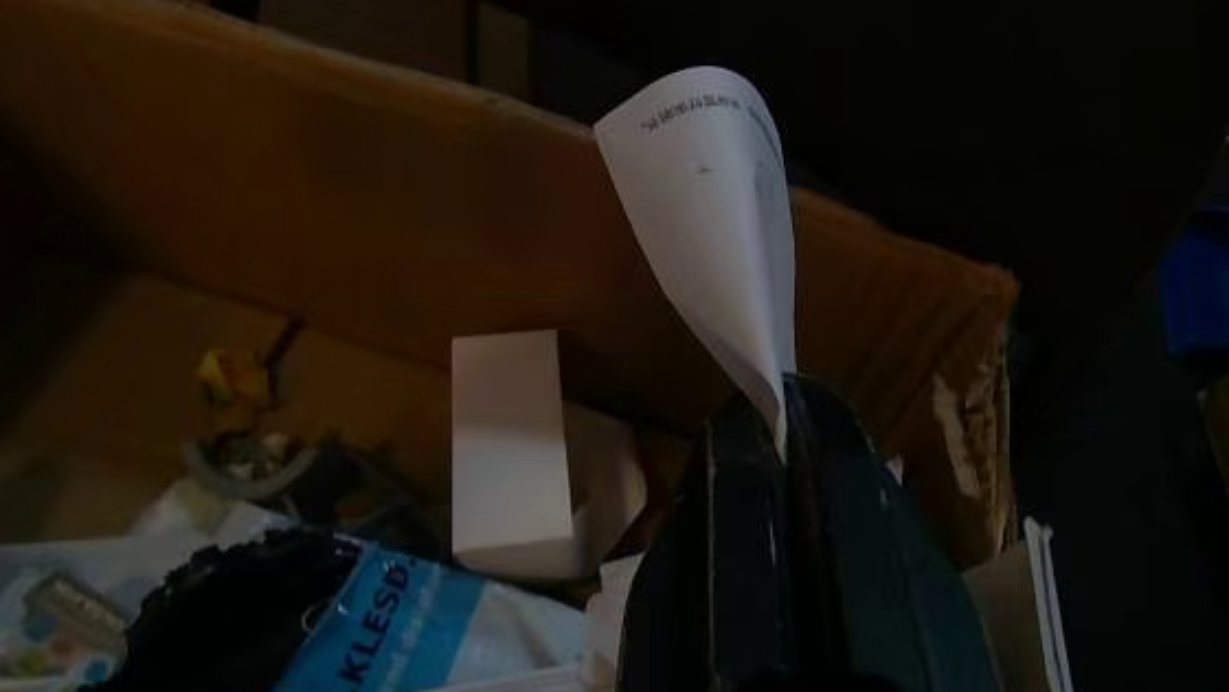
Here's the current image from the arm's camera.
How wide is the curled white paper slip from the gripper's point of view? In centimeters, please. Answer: Somewhere near 1.6 centimetres.
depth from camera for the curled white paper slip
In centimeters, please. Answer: It's roughly 9.8 centimetres from the lens.
